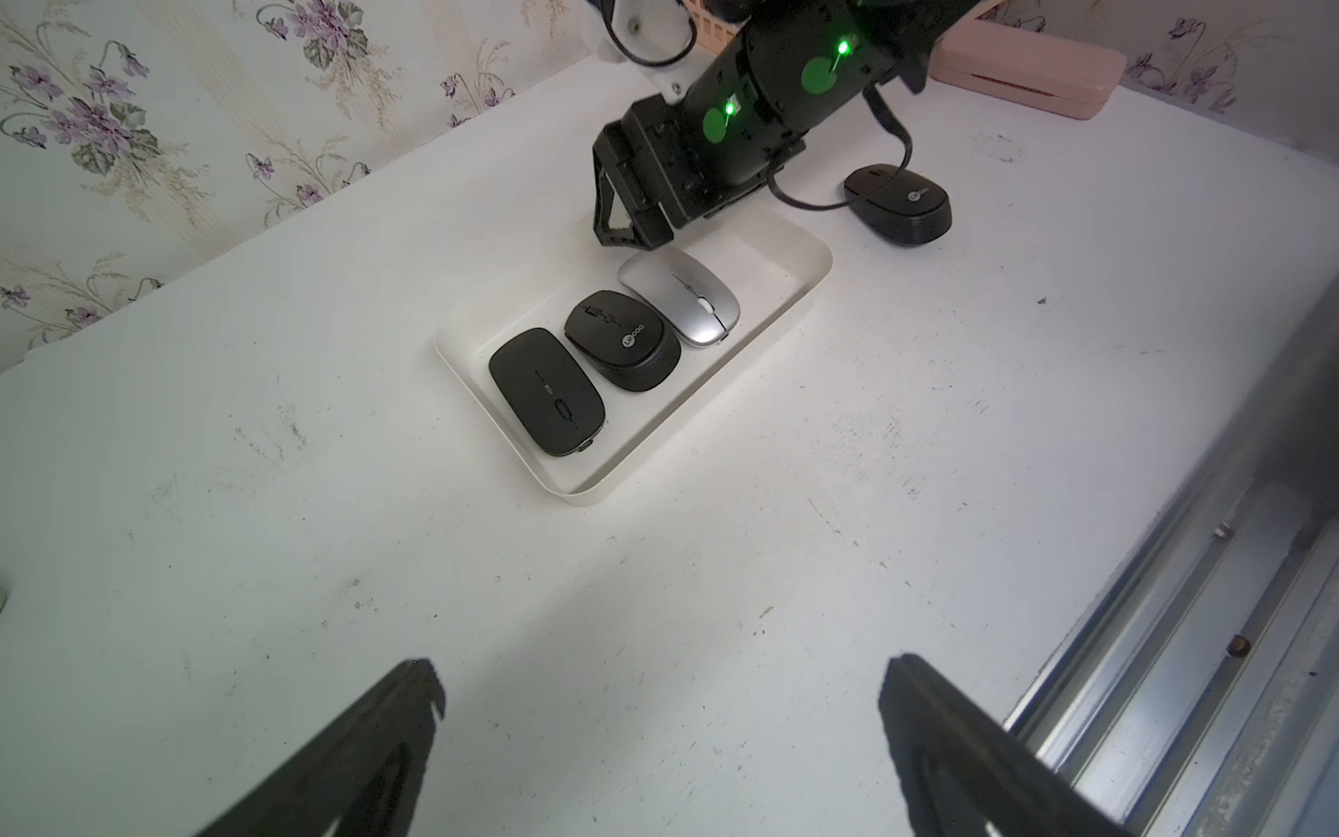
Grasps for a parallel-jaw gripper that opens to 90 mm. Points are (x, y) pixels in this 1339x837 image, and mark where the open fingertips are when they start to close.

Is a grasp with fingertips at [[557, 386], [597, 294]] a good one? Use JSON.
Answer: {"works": false, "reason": "slips"}

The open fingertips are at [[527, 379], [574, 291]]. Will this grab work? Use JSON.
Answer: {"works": false, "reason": "misses"}

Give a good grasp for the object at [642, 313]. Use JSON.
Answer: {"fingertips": [[609, 396], [684, 339]]}

